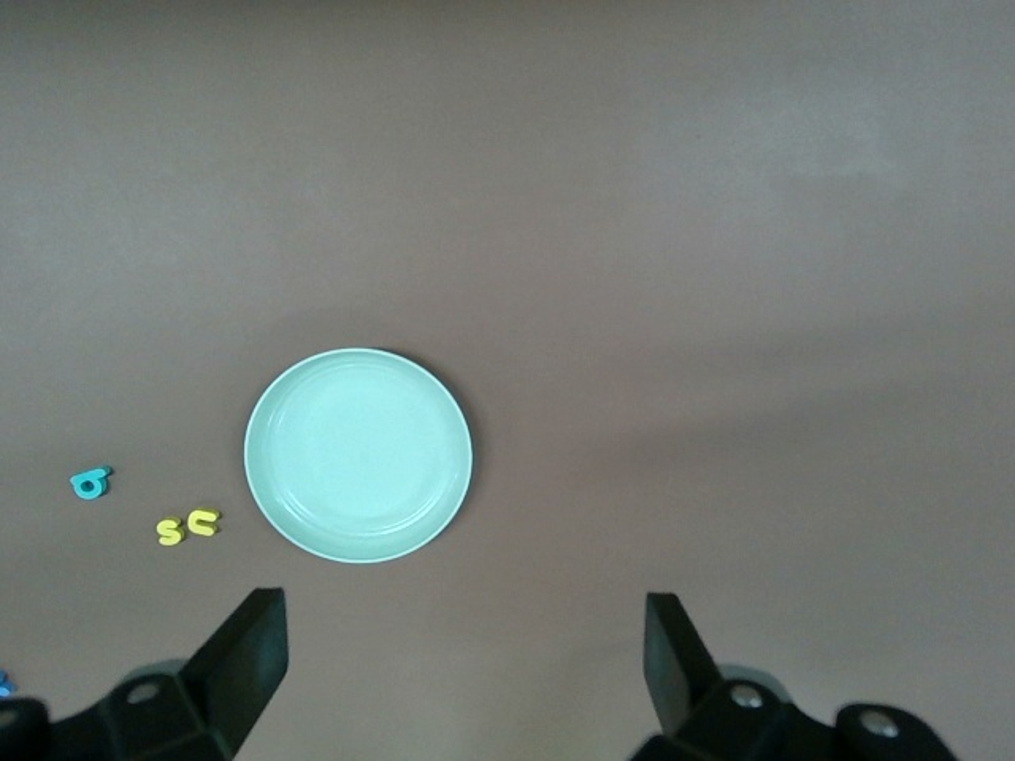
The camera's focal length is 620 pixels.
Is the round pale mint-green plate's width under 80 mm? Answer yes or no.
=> No.
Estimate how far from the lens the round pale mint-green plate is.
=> 562 mm.
